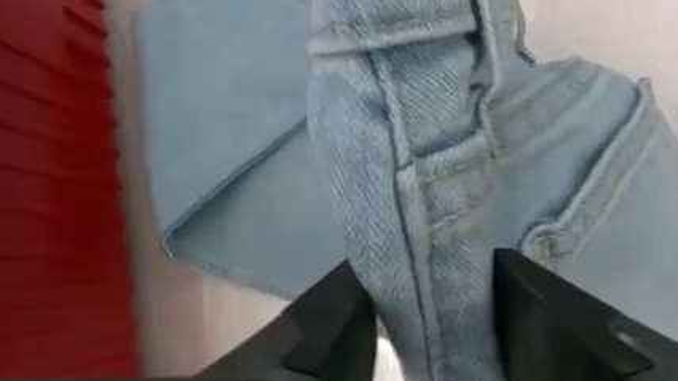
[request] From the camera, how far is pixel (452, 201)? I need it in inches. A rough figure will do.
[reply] 4 in
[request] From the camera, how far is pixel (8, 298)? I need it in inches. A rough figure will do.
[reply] 14 in
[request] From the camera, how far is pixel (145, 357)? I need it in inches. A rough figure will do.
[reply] 20 in
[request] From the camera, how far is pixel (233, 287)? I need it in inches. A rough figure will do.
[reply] 19 in
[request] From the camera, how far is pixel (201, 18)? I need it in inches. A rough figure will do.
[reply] 21 in
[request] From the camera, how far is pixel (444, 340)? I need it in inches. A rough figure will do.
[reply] 4 in
